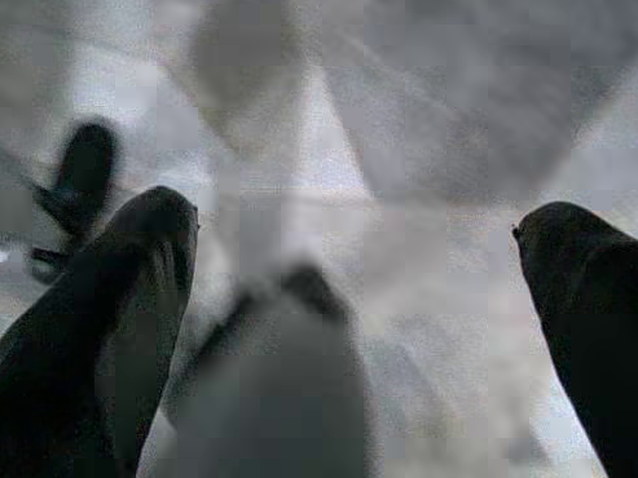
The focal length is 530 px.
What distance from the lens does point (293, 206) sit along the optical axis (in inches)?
25.23

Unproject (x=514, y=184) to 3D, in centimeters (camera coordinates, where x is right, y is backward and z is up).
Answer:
(24.3, -63.9, 6.8)

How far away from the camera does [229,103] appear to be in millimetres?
624

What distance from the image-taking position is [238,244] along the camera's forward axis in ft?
2.110

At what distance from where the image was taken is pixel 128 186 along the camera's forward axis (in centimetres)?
63.3

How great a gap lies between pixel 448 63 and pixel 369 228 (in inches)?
8.72

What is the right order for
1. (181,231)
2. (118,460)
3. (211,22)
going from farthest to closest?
(211,22)
(181,231)
(118,460)

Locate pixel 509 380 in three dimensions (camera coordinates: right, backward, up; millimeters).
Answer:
(245, -678, -181)

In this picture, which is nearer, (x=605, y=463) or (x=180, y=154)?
(x=605, y=463)

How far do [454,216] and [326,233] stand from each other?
0.161 m

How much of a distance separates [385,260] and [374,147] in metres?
0.140

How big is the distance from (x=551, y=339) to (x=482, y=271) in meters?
0.591

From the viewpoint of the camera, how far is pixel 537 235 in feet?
0.311

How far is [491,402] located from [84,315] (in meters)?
0.693

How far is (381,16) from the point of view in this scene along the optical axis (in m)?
0.609

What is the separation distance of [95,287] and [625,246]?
0.076 m

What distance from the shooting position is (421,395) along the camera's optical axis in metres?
0.674

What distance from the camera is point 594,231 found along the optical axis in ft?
0.276

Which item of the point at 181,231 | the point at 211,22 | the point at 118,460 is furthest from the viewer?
the point at 211,22

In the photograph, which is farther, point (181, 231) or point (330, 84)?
point (330, 84)

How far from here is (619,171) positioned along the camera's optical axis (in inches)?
25.41

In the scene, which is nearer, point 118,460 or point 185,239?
point 118,460

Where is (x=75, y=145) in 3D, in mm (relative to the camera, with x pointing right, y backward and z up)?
(-262, -558, 101)
